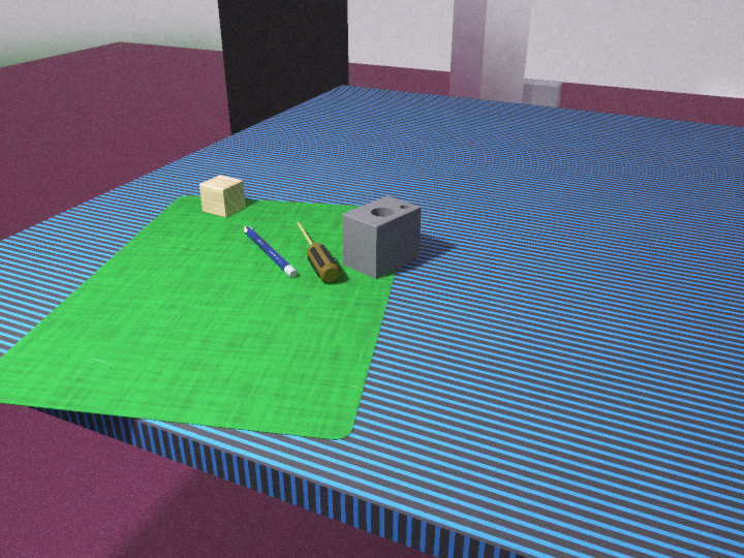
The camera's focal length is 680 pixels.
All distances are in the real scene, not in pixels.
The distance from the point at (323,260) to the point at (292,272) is 33 millimetres.
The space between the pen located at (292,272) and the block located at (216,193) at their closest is 42 millimetres.
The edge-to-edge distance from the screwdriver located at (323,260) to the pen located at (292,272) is 15 millimetres.
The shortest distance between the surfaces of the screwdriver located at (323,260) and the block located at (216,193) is 92 millimetres.
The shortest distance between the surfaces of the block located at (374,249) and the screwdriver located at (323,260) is 11 millimetres.
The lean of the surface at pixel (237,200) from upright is 0°.
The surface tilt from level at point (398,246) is 90°.
